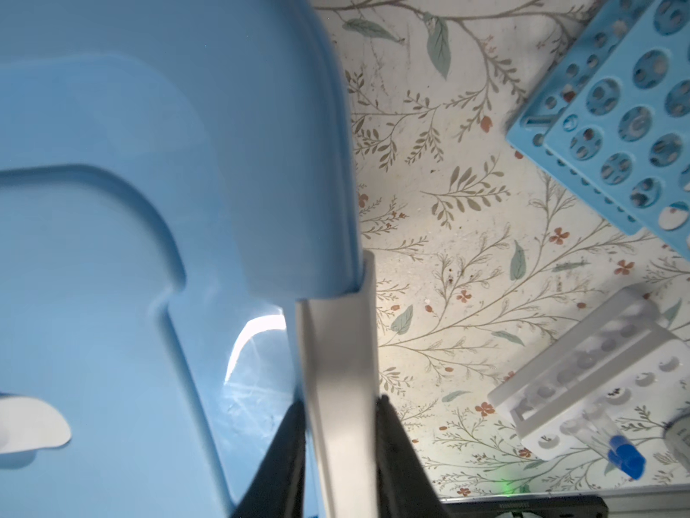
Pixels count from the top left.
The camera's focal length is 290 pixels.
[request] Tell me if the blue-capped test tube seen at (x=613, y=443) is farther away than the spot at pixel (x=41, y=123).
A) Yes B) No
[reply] A
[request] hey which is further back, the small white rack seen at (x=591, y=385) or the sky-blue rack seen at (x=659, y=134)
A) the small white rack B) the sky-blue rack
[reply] A
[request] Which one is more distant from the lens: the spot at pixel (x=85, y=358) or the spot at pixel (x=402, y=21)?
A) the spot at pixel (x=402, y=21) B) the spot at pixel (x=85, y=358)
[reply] A
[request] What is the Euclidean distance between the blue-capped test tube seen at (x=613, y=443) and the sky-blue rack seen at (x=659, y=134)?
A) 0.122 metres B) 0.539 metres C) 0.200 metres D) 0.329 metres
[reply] C
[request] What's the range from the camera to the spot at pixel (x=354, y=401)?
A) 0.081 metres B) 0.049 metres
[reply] A
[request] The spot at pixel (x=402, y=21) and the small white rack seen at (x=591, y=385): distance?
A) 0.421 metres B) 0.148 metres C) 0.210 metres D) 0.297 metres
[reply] D
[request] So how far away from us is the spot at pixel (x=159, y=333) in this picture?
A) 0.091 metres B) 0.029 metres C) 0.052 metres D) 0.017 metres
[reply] A
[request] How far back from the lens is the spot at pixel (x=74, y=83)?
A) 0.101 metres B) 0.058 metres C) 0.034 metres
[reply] B
